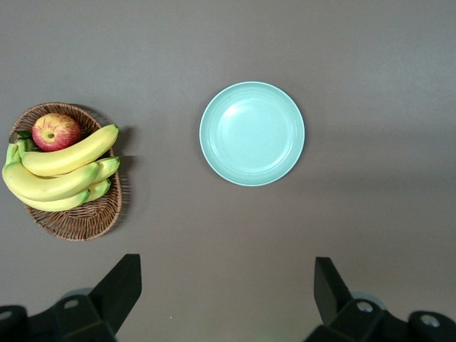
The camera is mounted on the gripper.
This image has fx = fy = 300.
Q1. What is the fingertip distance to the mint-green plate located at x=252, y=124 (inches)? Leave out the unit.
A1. 17.1

